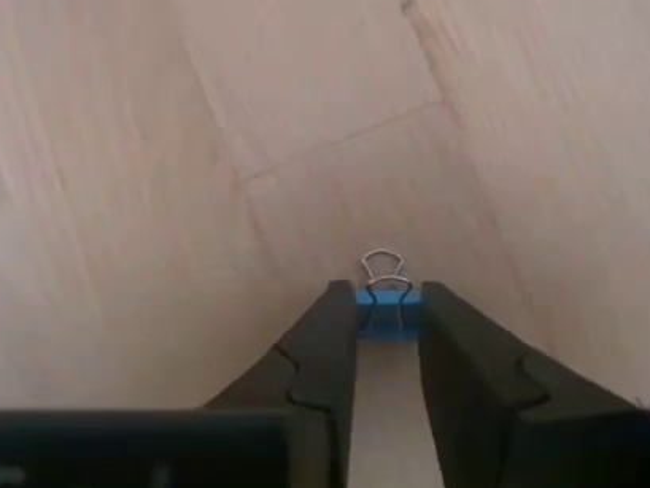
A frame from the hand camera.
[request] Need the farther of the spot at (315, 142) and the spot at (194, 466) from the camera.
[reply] spot at (315, 142)
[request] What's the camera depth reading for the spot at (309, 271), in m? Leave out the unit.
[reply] 0.108
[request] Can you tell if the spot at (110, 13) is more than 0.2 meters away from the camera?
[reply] No.
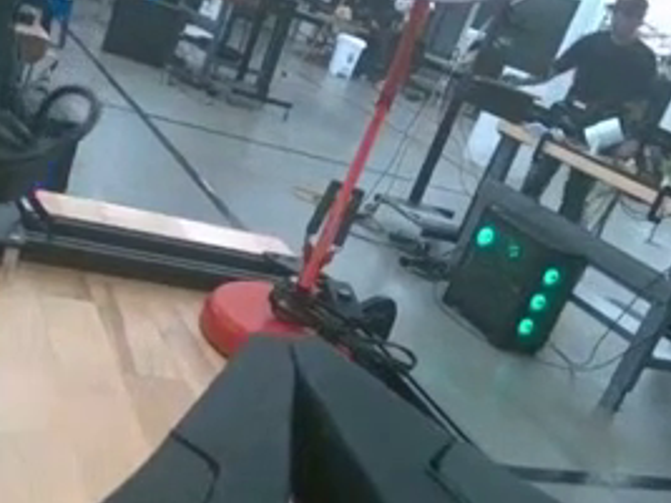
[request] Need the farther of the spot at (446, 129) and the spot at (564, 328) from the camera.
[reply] spot at (446, 129)
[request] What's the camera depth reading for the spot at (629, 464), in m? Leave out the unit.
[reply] 3.045
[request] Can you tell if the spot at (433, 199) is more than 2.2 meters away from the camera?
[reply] Yes.
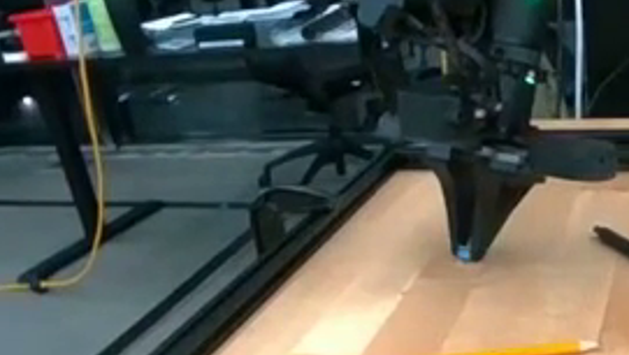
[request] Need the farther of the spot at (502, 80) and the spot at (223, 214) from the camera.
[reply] spot at (223, 214)
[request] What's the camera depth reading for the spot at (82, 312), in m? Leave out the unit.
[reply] 2.563
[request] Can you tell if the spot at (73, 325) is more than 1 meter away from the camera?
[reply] Yes.
